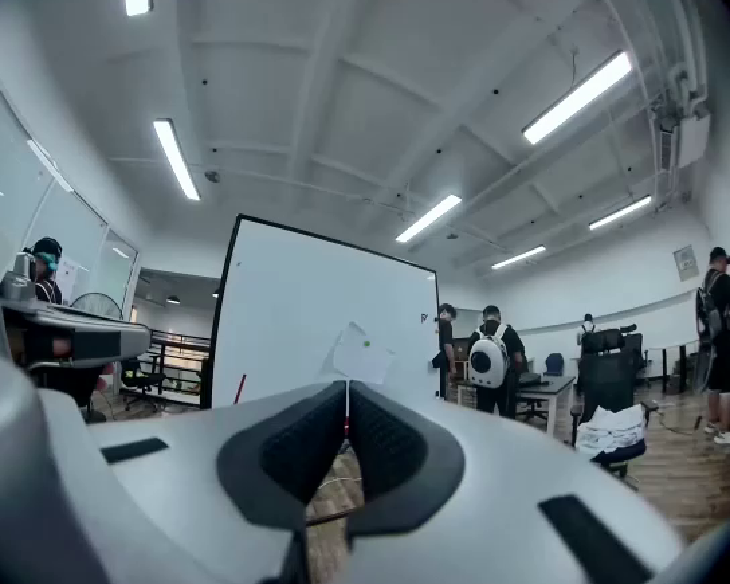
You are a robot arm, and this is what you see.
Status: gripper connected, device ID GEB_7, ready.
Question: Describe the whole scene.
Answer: A grey and black gripper fills the foreground, facing a large whiteboard with a sheet of paper on it. Several people stand around the room, some wearing backpacks, near tables and office chairs. Long lights hang from the white ceiling, and the floor looks like wood.

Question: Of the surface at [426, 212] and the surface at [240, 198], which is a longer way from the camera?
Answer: the surface at [240, 198]

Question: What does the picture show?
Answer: A wide-angle view past a gripper's dark jaws shows a whiteboard and several people in a bright room with a wooden floor.

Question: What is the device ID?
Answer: GEB_7

